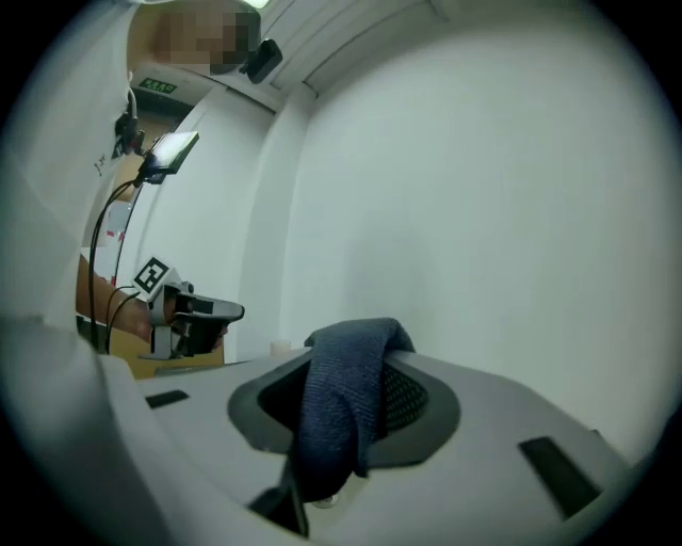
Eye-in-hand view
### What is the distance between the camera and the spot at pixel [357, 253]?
49.3 cm

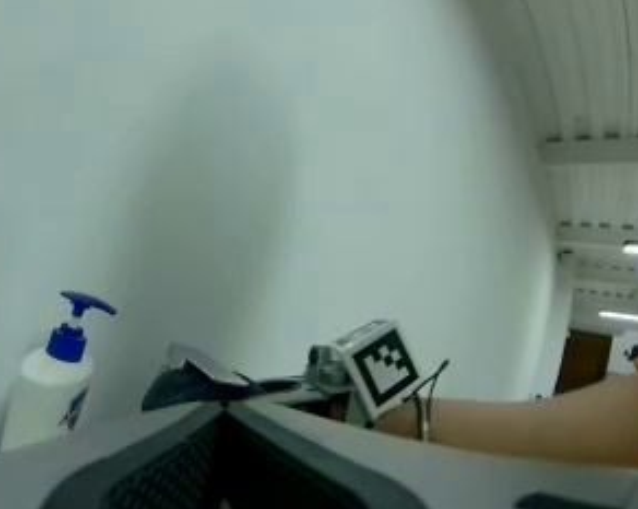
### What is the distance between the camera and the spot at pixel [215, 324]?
40.9 cm

